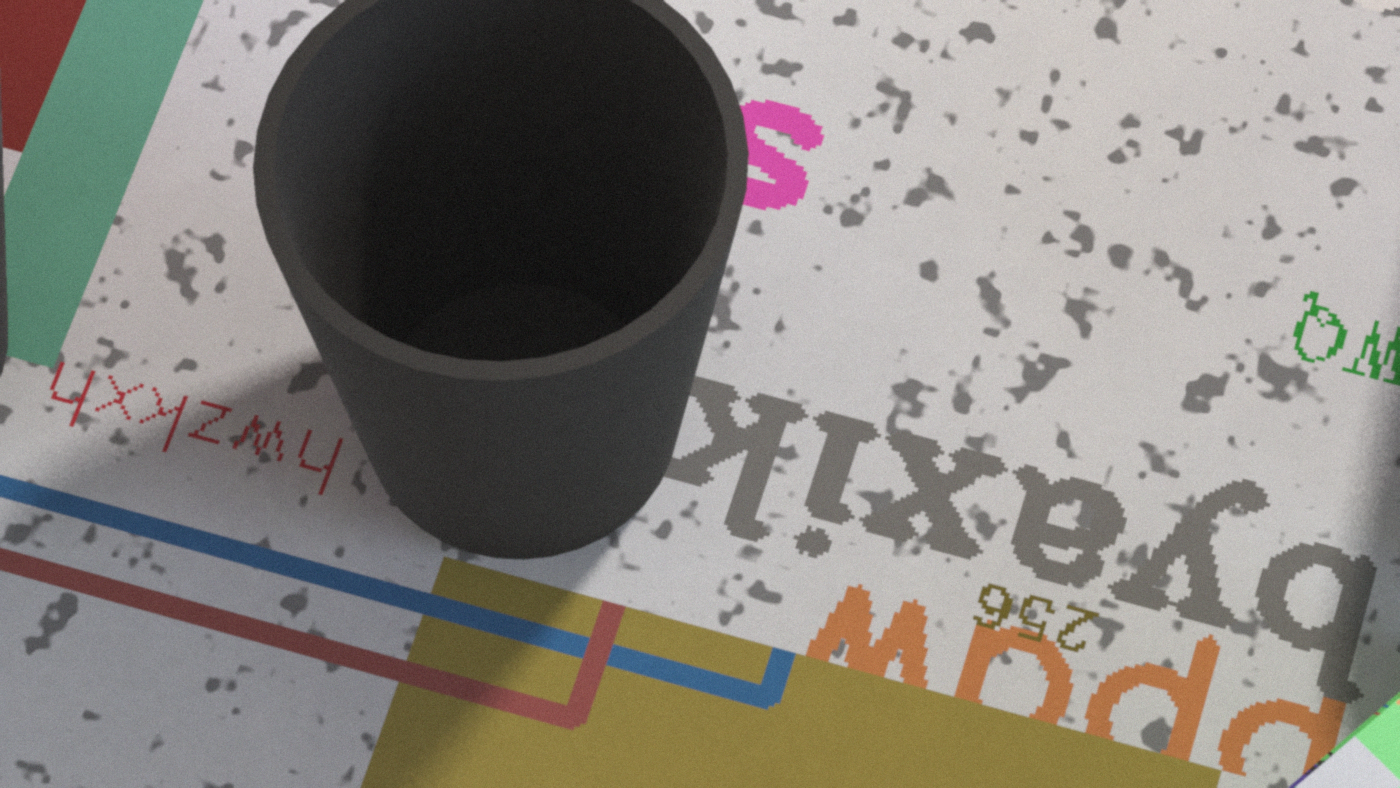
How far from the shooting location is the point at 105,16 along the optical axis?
2.620ft

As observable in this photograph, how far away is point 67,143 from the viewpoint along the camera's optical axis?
788mm

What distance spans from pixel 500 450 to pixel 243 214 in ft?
0.316

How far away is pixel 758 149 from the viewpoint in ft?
2.581

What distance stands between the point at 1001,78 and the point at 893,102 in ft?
0.060

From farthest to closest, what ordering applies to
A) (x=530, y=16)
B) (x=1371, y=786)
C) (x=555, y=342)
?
(x=555, y=342)
(x=530, y=16)
(x=1371, y=786)

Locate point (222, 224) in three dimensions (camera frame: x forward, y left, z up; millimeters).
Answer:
(781, 77, 27)

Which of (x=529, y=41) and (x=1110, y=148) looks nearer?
(x=529, y=41)

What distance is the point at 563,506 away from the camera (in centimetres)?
73.2

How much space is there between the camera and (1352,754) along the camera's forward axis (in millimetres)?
661

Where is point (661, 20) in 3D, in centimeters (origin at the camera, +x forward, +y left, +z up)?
(70.3, 0.6, 5.4)

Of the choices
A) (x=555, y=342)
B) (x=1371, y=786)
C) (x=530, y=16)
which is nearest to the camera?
(x=1371, y=786)

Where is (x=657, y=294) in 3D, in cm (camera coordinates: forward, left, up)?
(75.1, 0.7, 1.5)

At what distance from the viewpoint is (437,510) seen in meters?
0.739

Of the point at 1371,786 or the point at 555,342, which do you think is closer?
the point at 1371,786

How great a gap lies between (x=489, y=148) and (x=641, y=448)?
0.175ft

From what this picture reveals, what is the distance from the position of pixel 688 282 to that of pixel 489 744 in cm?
9.4

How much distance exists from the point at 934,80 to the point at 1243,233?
0.186 feet

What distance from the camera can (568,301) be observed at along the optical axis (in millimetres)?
770

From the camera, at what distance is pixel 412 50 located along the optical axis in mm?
717

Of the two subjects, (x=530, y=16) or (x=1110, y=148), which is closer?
(x=530, y=16)

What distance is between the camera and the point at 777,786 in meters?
0.736

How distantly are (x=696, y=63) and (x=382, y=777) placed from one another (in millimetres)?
122
